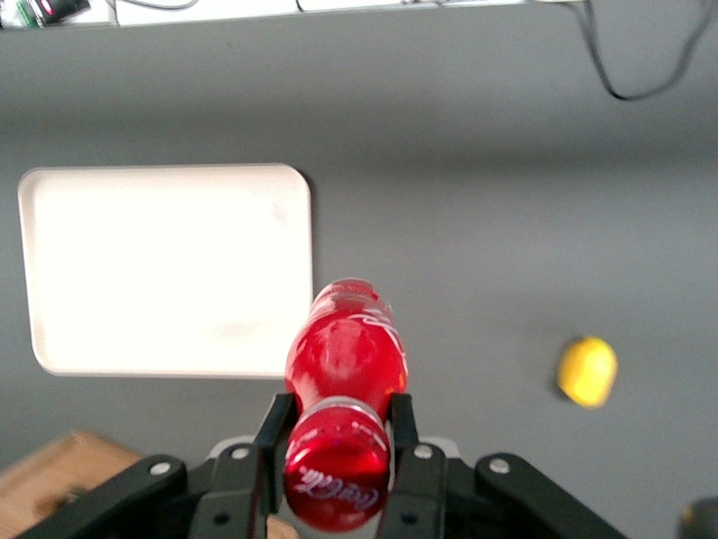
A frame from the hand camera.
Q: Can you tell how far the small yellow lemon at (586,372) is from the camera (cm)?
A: 50.6 cm
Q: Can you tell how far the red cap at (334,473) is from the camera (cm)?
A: 10.1 cm
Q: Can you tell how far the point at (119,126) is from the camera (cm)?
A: 53.9 cm
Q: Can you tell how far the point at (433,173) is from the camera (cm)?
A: 52.9 cm
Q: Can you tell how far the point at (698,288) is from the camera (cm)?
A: 53.0 cm
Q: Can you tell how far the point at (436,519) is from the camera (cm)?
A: 7.7 cm
